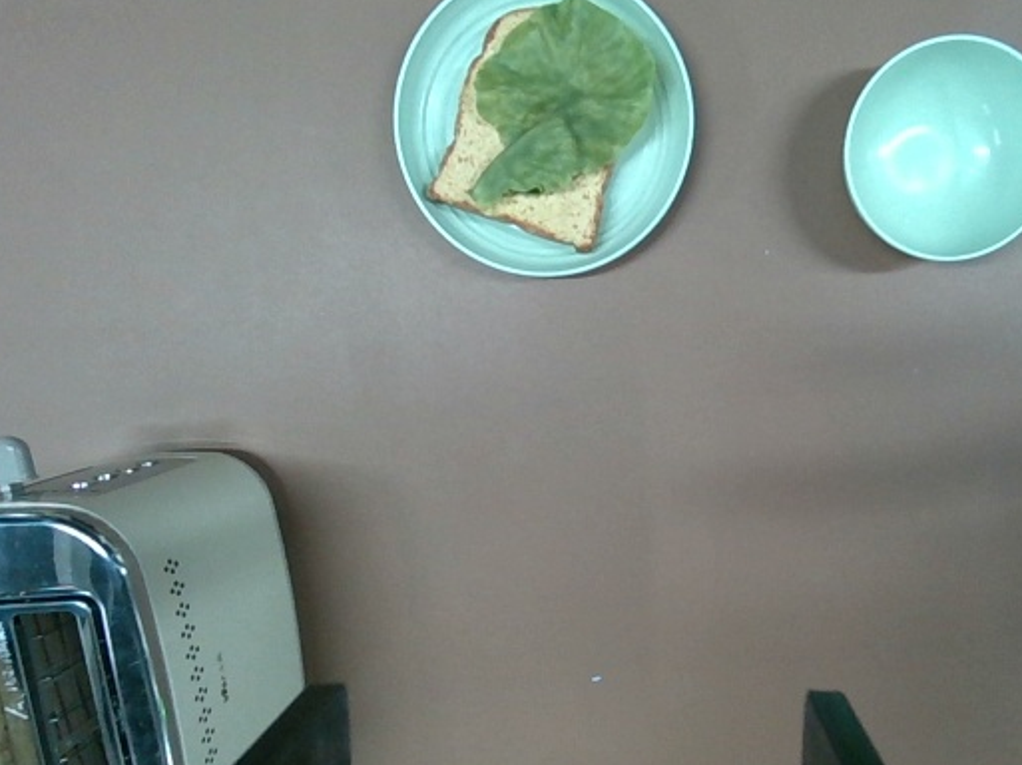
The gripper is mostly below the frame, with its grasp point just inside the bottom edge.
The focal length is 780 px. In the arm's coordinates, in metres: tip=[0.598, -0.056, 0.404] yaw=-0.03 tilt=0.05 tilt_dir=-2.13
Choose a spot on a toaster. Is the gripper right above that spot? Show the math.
Toaster: at (162, 612)
Where the gripper would land: (626, 453)
Error right in the picture ~ -0.256 m
Error up in the picture ~ -0.063 m
Picture right, in the arm's axes = (cos(yaw), sin(yaw)) = (cos(-0.03), sin(-0.03)) = (1.000, -0.030)
Picture up, in the arm's axes = (-sin(yaw), cos(yaw)) = (0.030, 1.000)
Move = error right * picture right + error up * picture up = -0.256 * (1.000, -0.030) + (-0.063) * (0.030, 1.000) = (-0.258, -0.055) m
Goal = tip + move = (0.598, -0.056) + (-0.258, -0.055) = (0.340, -0.111) m
Length of the move = sqrt((-0.258)**2 + (-0.055)**2) = 0.264 m
Lined up (within 0.02 m)? 0.264 >= 0.02, so no
